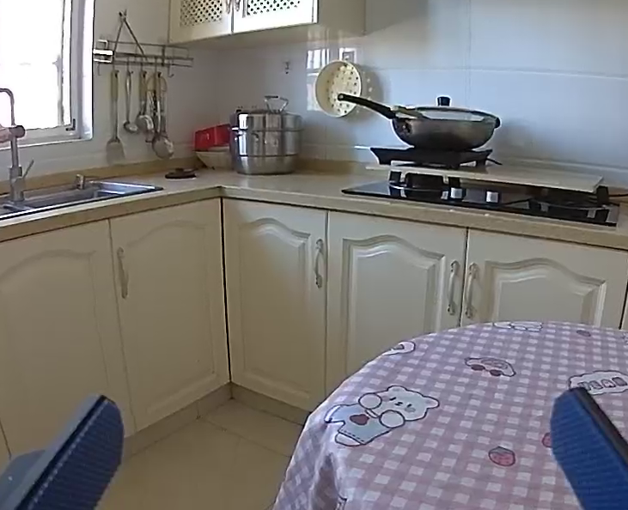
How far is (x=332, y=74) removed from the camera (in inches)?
77.60

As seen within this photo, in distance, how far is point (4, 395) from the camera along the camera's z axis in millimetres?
1125

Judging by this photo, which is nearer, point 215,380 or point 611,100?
point 611,100

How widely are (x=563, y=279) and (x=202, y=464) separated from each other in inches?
45.11

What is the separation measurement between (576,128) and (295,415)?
1.325m

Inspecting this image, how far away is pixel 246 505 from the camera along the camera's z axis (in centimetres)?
133.1

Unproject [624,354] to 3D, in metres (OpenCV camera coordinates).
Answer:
(0.433, 0.141, 0.641)

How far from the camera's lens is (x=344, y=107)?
1975 mm

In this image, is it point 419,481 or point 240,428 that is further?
point 240,428

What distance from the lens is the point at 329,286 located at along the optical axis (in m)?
1.513

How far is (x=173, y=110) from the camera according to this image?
6.976 ft

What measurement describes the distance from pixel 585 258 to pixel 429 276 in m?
0.401

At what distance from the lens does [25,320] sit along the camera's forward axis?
1155mm

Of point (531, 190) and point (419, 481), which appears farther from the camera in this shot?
point (531, 190)

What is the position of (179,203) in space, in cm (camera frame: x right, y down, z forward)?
(-40.1, -15.1, 153.3)

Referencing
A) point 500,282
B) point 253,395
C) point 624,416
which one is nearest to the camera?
point 624,416

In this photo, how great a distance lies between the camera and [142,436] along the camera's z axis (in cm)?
153.1

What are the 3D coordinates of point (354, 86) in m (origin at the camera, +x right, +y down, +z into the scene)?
(0.148, -0.629, 1.901)

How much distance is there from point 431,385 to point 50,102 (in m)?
1.844

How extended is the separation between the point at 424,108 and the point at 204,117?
1145 mm

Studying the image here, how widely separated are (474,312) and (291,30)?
119.3 centimetres

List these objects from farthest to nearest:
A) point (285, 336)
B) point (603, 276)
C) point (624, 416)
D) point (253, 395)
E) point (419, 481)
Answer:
1. point (253, 395)
2. point (285, 336)
3. point (603, 276)
4. point (624, 416)
5. point (419, 481)

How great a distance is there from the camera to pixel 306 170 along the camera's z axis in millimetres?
2086
